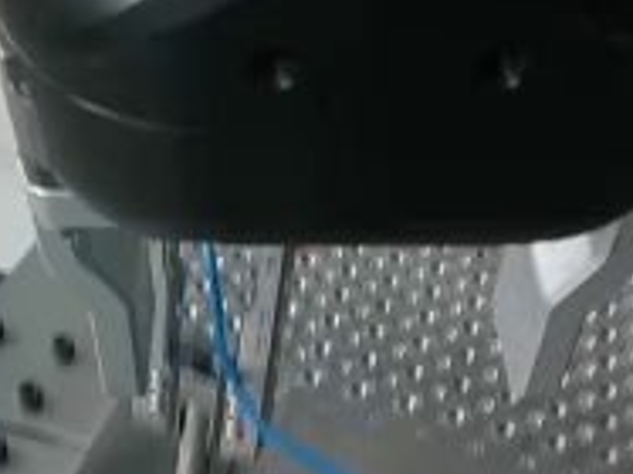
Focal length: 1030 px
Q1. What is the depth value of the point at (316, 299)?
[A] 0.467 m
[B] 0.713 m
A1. A

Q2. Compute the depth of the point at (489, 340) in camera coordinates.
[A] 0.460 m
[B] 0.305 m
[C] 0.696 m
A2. A

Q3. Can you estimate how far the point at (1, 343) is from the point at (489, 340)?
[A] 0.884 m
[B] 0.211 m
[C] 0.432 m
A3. B

